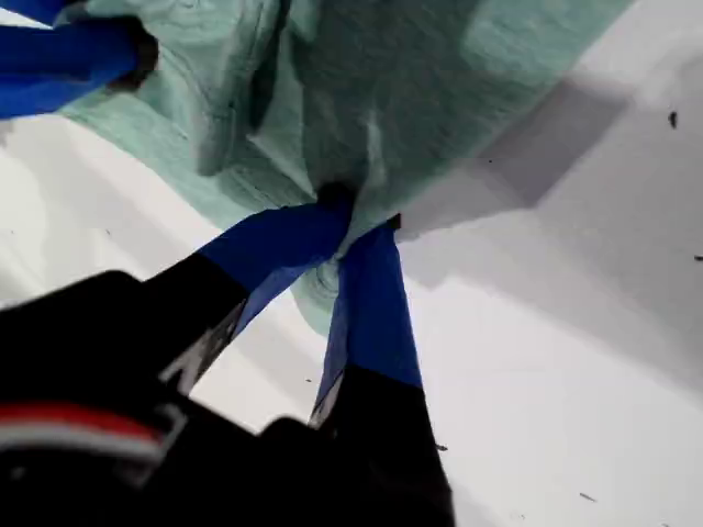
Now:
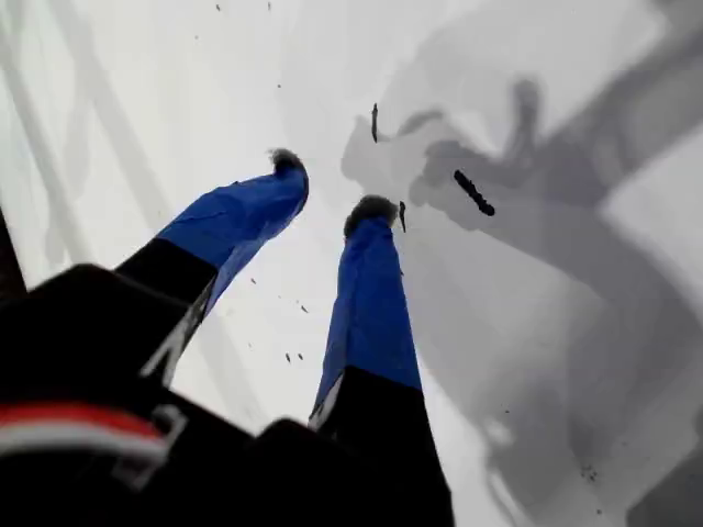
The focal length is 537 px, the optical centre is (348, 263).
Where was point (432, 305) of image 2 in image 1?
out of view
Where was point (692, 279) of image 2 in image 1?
out of view
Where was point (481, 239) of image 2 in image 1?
out of view
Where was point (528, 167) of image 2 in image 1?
out of view
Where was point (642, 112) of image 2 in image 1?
out of view
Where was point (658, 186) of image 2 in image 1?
out of view
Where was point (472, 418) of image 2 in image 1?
out of view
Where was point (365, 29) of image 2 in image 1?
out of view
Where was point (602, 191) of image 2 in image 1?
out of view
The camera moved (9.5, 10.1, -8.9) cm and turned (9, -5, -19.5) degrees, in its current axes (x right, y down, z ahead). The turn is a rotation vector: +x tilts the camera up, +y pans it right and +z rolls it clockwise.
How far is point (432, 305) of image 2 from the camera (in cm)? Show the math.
In image 1: out of view, so can't triangulate
Depth by eye ~ 18.3 cm
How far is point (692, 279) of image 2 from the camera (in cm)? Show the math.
In image 1: out of view, so can't triangulate
Depth by eye ~ 12.3 cm
